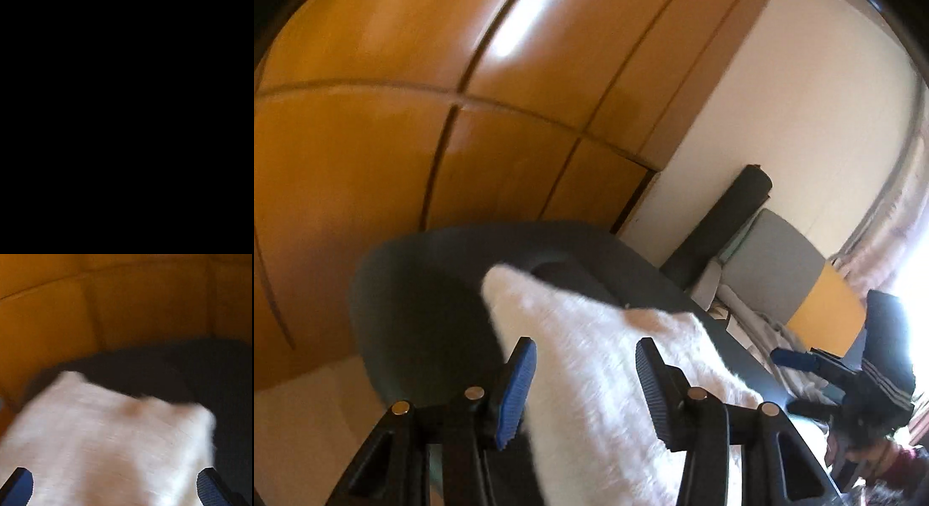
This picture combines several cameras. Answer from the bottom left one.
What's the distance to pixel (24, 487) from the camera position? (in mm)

95 mm.

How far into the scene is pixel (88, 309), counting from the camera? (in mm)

621 mm.

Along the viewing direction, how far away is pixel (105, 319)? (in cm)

64.5 cm.

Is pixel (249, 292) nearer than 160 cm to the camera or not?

Yes.

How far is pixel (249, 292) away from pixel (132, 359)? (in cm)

50.4 cm.

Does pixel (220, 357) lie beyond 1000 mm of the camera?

No.

